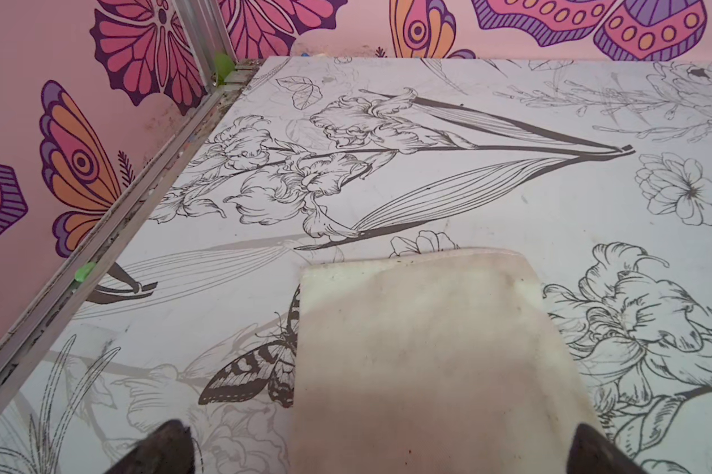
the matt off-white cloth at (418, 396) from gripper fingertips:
3.0 inches.
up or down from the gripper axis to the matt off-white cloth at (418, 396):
Down.
